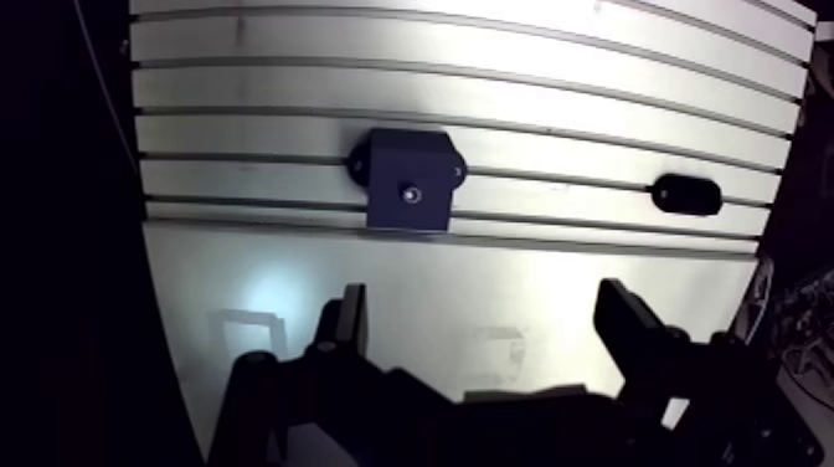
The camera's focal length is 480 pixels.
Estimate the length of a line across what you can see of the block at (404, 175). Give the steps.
Real size ≈ 9.5 cm
Endpoints: (401, 230), (408, 130)
Size in pixels = √((408 - 401)² + (230 - 130)²) = 100 px
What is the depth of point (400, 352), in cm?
57.5
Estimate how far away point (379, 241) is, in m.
0.50
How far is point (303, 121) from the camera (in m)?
0.45
